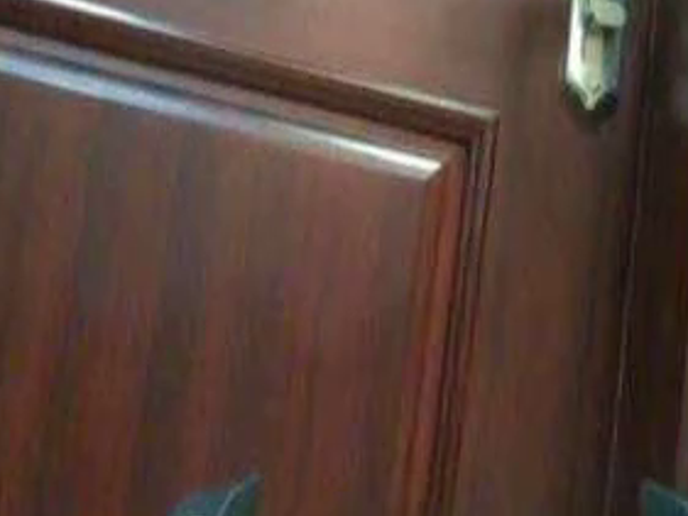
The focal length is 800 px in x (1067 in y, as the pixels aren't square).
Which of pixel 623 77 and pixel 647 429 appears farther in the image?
pixel 623 77

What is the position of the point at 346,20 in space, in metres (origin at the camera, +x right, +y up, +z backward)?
(0.003, 0.132, -0.585)

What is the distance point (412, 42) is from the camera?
1.931 ft

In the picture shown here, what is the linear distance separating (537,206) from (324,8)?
0.193 m

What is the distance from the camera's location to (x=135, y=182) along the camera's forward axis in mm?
568

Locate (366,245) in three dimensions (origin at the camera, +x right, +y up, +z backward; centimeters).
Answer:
(1.7, 0.7, -57.9)

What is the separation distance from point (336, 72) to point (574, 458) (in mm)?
277

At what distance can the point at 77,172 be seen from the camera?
22.26 inches

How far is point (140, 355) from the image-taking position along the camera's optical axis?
56.2 cm

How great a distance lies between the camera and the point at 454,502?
0.573 meters

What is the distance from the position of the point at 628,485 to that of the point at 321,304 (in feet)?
0.780

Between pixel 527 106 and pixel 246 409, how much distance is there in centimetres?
26.7

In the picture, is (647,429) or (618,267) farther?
(618,267)

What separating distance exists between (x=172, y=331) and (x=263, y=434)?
83 millimetres

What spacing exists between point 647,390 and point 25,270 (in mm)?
434

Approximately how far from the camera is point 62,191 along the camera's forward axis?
56.4cm

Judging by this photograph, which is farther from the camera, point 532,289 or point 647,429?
point 532,289

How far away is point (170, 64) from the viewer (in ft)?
1.880

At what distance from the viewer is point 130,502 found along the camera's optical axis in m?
0.556

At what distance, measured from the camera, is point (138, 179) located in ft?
1.865

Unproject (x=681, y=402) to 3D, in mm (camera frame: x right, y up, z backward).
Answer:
(221, -70, -502)
